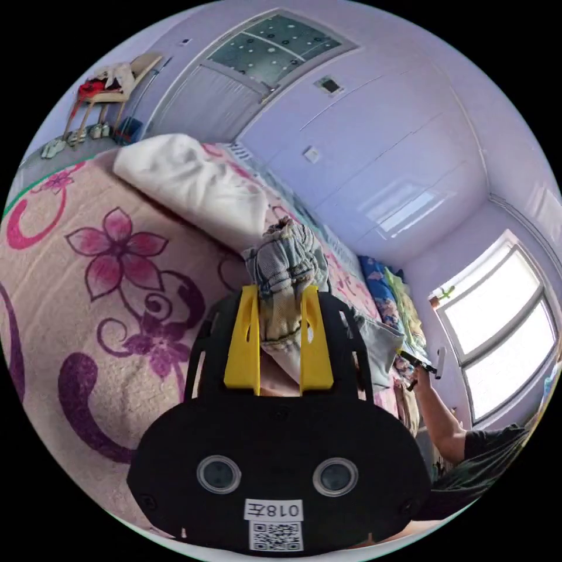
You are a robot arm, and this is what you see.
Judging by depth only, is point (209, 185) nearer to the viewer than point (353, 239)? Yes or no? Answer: Yes
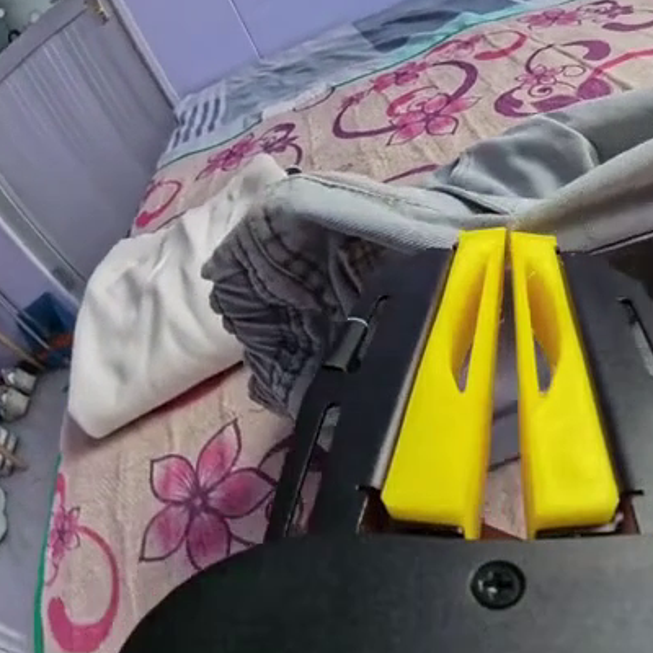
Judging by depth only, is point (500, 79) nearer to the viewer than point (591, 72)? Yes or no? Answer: No
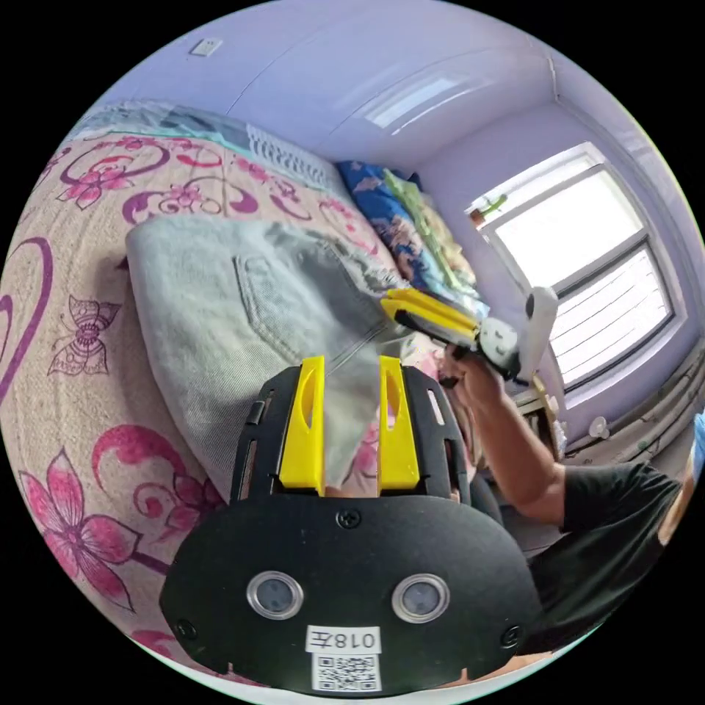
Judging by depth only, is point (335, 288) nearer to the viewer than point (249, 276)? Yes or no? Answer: No
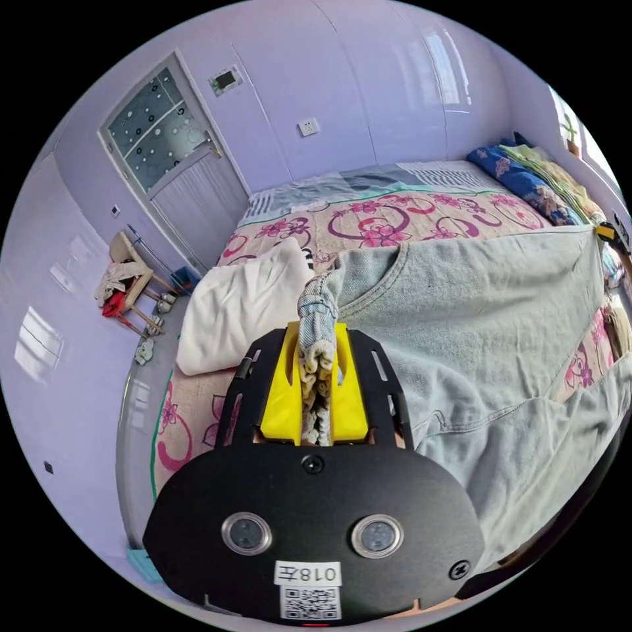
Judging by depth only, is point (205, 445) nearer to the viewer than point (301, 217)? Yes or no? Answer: Yes
